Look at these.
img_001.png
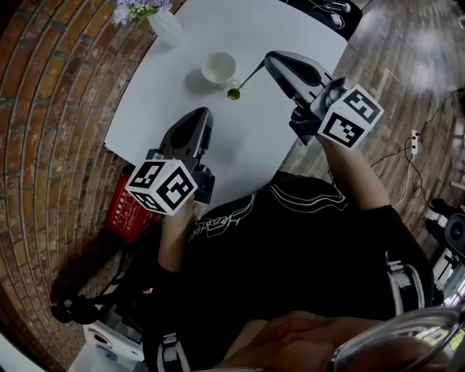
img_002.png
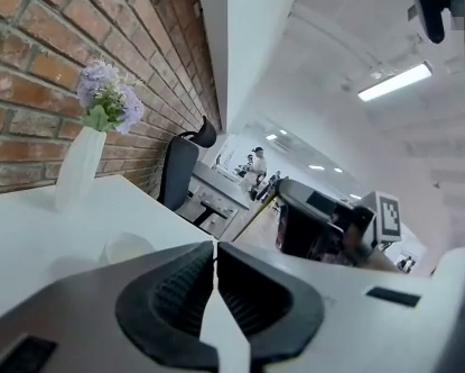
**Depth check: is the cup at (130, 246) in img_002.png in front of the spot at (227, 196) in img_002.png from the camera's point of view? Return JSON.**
{"value": true}

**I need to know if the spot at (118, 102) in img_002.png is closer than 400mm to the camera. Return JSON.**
{"value": true}

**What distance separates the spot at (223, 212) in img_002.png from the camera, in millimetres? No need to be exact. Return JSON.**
{"value_mm": 1387}

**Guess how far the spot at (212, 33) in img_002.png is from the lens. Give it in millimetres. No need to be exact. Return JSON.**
{"value_mm": 483}

